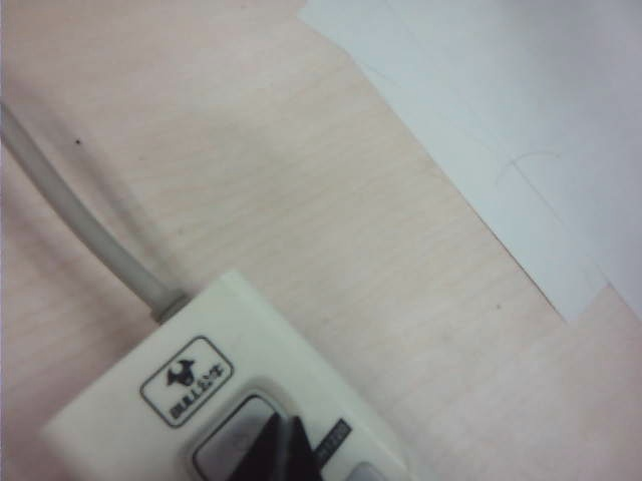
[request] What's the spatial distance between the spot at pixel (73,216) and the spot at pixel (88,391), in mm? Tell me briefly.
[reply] It's about 61 mm.
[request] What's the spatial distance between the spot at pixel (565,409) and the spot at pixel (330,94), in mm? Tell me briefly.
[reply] It's about 149 mm.
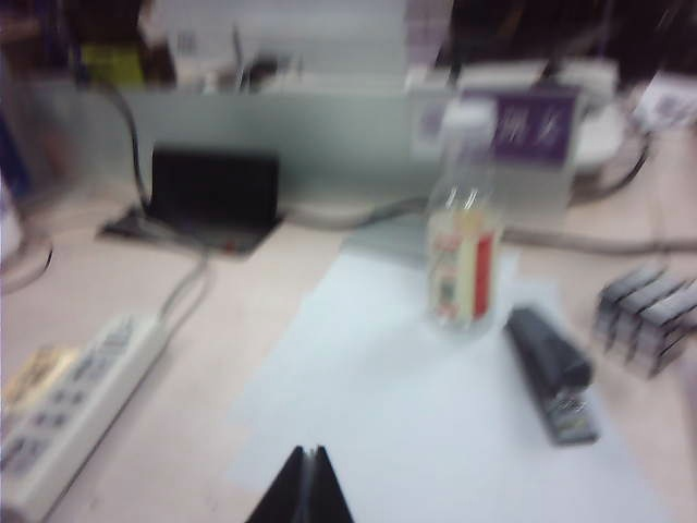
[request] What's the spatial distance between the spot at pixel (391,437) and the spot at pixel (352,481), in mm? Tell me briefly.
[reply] It's about 46 mm.
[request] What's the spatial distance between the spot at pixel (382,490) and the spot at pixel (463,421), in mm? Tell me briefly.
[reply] It's about 86 mm.
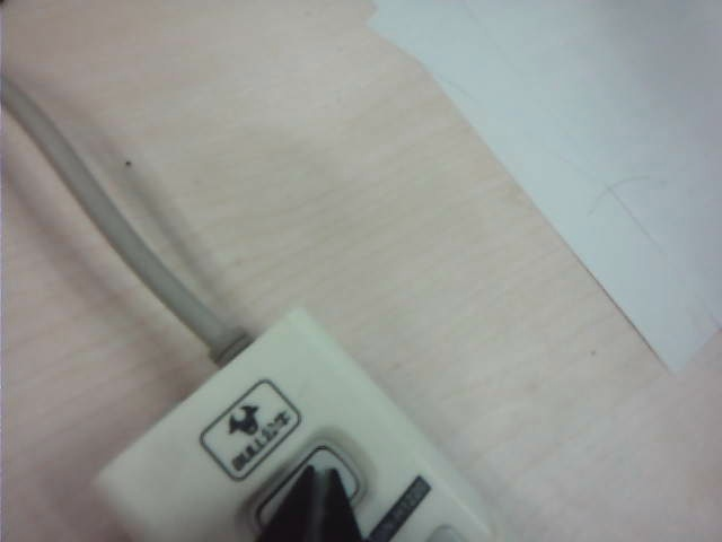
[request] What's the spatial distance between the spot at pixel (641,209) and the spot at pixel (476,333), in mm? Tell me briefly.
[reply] It's about 90 mm.
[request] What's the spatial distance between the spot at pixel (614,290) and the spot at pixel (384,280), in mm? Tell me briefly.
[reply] It's about 84 mm.
